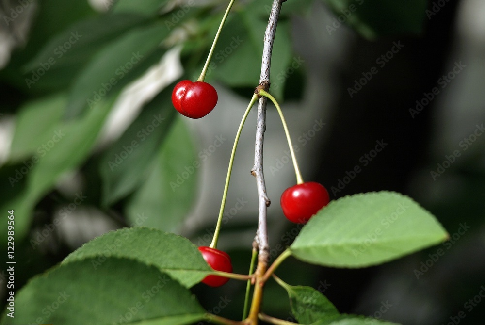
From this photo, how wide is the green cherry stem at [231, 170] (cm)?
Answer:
0.1
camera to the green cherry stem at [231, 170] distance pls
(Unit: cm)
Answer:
22.8
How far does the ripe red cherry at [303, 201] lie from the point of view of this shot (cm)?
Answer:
22.5
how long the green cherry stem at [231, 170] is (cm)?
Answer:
5.4
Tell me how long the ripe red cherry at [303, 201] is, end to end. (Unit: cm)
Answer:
1.7
